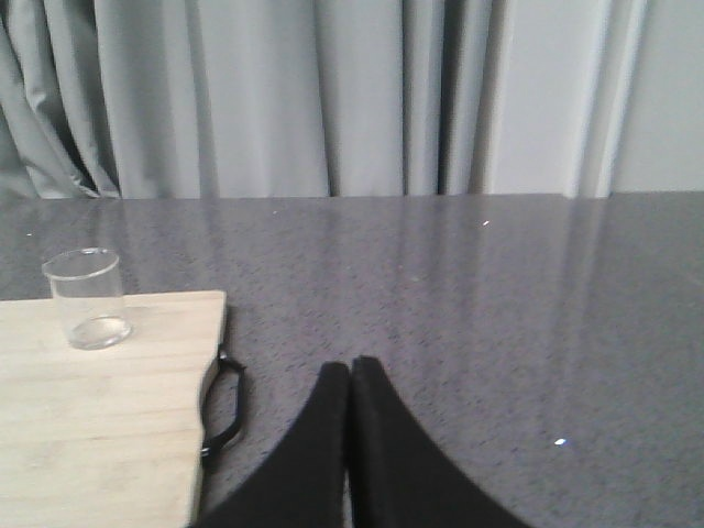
I wonder if the spot at pixel (417, 43) is further away from the camera than the black handle located at (223, 405). Return JSON. Answer: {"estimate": true}
Could you estimate how far the spot at pixel (481, 61) is from the camera? (Unit: cm) A rough figure will do. Return JSON. Answer: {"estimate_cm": 74}
Is it the spot at pixel (494, 260) or the spot at pixel (516, 380) that's farther from the camera? Return JSON. Answer: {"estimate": "spot at pixel (494, 260)"}
Is distance camera to the spot at pixel (10, 100) smaller than 200cm? Return JSON. Answer: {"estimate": true}
What's the distance to the spot at pixel (364, 198) from the camera position? (Unit: cm) A rough figure will do. Return JSON. Answer: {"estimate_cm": 78}
Judging from the image, how far is the black handle located at (223, 405) from the spot at pixel (516, 380)? (Unit: cm) A rough figure will do. Return JSON. Answer: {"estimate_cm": 21}
